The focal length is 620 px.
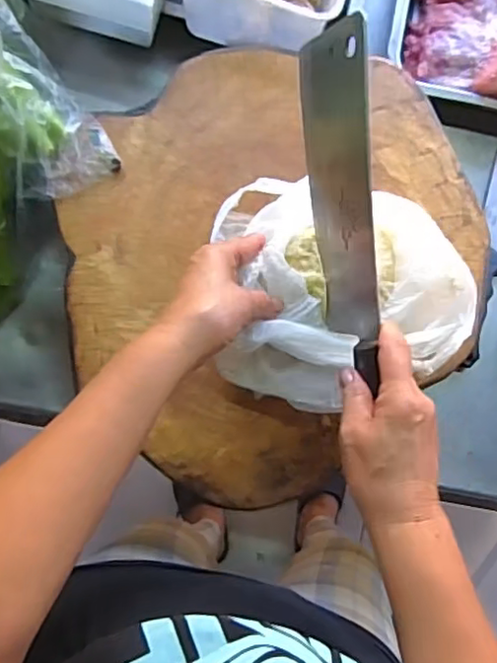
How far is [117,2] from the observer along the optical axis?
57.6cm

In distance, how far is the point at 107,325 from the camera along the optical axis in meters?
0.57

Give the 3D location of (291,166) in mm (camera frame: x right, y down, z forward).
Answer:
(41, -152, 587)

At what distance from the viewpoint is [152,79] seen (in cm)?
69.5

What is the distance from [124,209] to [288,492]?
11.73 inches

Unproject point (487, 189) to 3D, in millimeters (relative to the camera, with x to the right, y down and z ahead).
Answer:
(271, -159, 695)

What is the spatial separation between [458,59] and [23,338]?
0.55 metres

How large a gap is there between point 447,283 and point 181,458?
0.28 m

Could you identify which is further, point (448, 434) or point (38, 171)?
point (448, 434)

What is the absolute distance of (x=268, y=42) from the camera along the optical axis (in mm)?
617

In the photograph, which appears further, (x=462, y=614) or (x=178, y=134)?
(x=178, y=134)

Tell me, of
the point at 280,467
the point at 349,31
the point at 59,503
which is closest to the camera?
the point at 59,503

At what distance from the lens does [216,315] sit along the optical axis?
0.43 meters

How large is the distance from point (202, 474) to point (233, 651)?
0.28 meters

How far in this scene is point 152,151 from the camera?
1.944 feet

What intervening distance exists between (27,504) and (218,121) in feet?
1.27

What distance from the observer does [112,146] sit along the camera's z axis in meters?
0.59

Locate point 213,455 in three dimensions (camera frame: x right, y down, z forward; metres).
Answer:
(-0.032, 0.115, 0.570)

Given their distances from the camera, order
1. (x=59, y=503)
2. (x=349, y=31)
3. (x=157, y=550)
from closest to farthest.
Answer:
(x=59, y=503)
(x=349, y=31)
(x=157, y=550)

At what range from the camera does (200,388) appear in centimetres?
57.0

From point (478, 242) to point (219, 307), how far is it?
29.7 cm

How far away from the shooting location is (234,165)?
591mm

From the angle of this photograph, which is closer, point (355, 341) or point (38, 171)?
point (355, 341)
